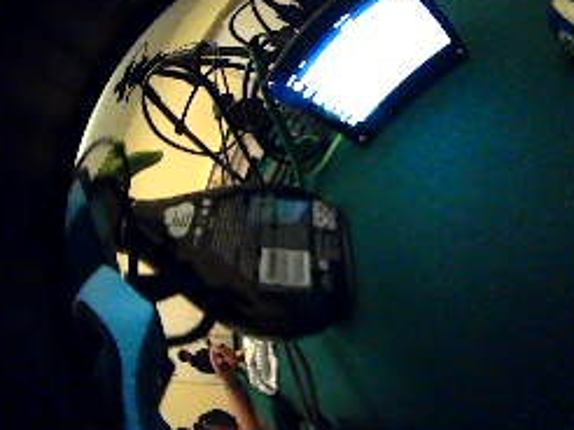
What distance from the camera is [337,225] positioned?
0.475 feet

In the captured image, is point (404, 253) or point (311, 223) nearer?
point (404, 253)

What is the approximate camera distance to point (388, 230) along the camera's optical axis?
0.105m

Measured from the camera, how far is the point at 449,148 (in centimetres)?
7.1

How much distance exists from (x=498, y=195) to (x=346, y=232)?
0.114 m

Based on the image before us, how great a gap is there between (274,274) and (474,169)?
13.4 cm

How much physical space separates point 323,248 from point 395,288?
0.060m

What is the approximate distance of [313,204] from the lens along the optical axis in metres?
0.151

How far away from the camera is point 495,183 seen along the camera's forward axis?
0.043 meters

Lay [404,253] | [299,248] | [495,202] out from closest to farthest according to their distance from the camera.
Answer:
[495,202] < [404,253] < [299,248]

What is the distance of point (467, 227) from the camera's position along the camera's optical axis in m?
0.054

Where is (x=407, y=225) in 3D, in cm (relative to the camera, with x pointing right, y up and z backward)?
(7.2, -0.5, -9.1)

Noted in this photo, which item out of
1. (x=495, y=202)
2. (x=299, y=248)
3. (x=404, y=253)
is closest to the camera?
(x=495, y=202)

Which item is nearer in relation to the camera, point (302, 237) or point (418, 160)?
point (418, 160)

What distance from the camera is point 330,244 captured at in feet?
0.436

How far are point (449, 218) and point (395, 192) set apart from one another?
1.78 inches

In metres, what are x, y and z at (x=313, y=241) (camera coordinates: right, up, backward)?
(0.020, -0.020, -0.131)

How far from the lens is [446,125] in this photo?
7.4 centimetres

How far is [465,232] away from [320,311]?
10.0 cm

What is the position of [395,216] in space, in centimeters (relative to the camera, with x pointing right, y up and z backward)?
(7.1, 0.0, -10.2)

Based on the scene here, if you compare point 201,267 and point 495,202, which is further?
point 201,267

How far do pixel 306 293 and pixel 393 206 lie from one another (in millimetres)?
84

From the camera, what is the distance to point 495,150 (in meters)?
0.043
